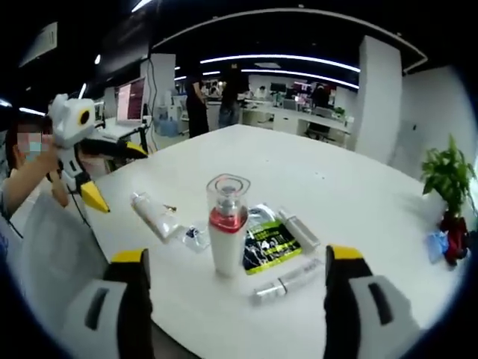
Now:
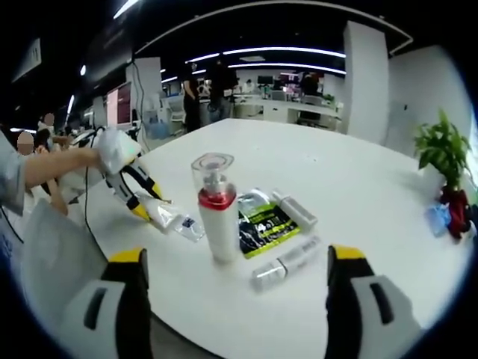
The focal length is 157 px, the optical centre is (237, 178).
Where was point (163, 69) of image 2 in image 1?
[178, 66]
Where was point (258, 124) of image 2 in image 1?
[268, 134]
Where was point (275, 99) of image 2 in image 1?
[286, 107]
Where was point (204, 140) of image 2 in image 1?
[213, 145]
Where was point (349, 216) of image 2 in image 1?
[351, 239]
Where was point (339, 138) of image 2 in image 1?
[347, 156]
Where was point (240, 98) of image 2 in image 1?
[251, 104]
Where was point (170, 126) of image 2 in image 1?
[179, 125]
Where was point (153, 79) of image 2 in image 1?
[167, 76]
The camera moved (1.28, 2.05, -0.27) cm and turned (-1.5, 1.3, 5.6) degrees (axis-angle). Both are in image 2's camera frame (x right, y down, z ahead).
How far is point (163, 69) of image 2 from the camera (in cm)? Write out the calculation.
Same point in image 1: (178, 66)
Lens distortion: too large to triangulate
Depth ~ 377.0 cm
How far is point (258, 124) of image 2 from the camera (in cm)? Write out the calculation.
Same point in image 1: (268, 134)
Lens distortion: small
Without the rotation = (268, 134) rotated by (1.5, -1.3, -5.6) degrees = (260, 127)
Disparity in y = 127 - 124 = 3 px, too small to triangulate
Depth ~ 99.5 cm
